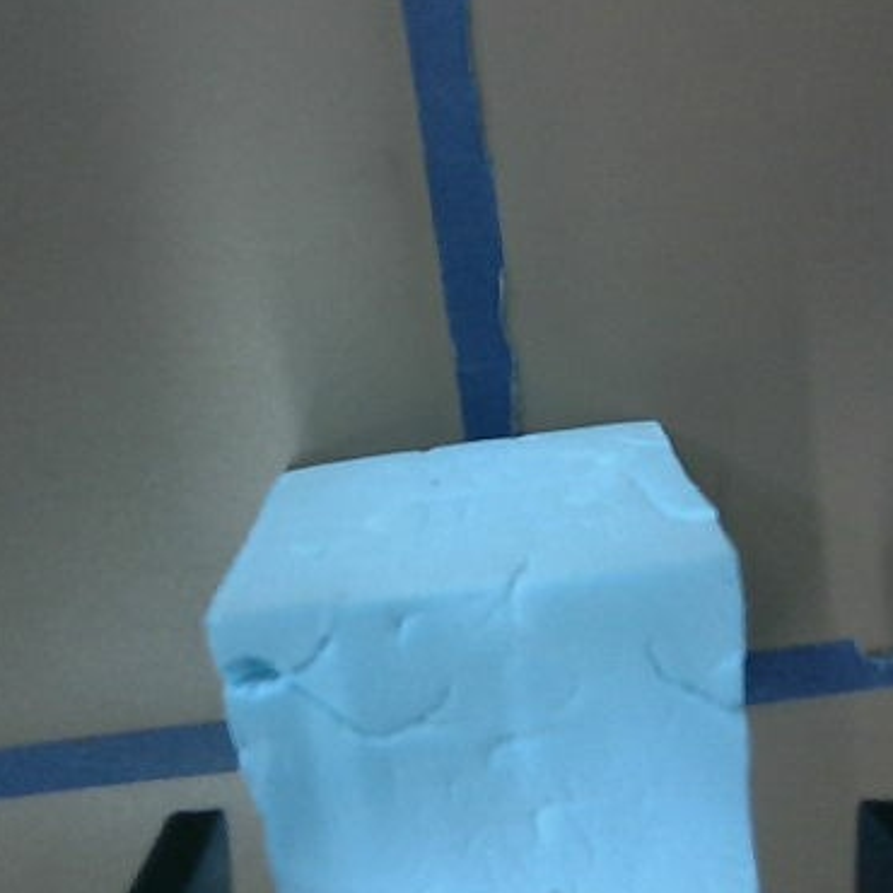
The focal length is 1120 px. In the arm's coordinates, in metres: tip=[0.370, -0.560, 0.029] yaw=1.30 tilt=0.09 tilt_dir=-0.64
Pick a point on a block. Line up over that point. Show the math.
Block: pixel (479, 640)
Where the gripper would land: (536, 838)
Offset right in the image ≈ -0.007 m
Offset up in the image ≈ 0.042 m
Image right, in the arm's axes = (cos(yaw), sin(yaw)) = (cos(1.30), sin(1.30)) = (0.267, 0.964)
Image up, in the arm's axes = (-sin(yaw), cos(yaw)) = (-0.964, 0.267)
Move = offset right · image right + offset up · image up = -0.007 · (0.267, 0.964) + 0.042 · (-0.964, 0.267) = (-0.042, 0.004) m
Goal = tip + move = (0.370, -0.560) + (-0.042, 0.004) = (0.328, -0.556) m
Length of the move = √((-0.042)² + 0.004²) = 0.042 m
Already lined up (within 0.02 m)? 0.042 ≥ 0.02, so no
